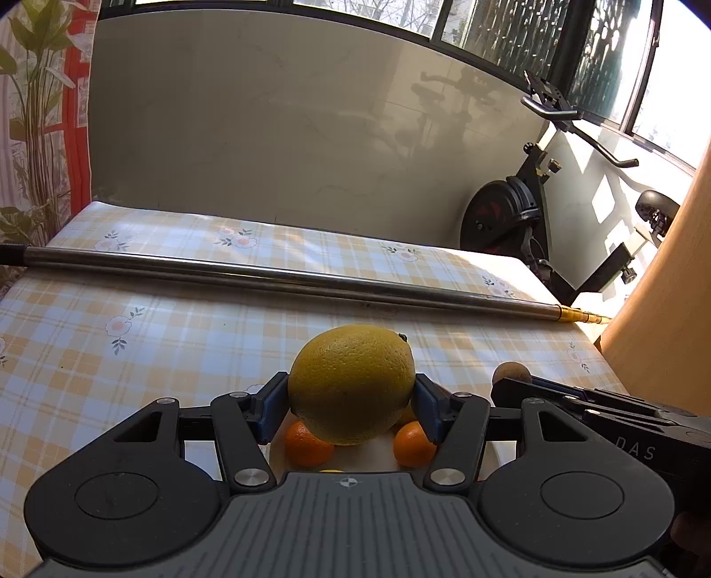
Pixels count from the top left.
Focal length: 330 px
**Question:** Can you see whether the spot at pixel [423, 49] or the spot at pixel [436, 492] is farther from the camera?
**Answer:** The spot at pixel [423, 49]

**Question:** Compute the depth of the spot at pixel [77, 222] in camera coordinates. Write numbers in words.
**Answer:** Forty-one centimetres

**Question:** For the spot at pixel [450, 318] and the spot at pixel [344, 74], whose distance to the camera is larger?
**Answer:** The spot at pixel [344, 74]

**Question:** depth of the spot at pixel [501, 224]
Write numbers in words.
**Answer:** One hundred twenty-five centimetres

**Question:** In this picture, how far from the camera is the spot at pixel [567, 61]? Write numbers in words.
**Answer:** One hundred seventeen centimetres

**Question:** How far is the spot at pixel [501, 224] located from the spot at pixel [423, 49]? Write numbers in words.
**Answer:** Eighty-four centimetres

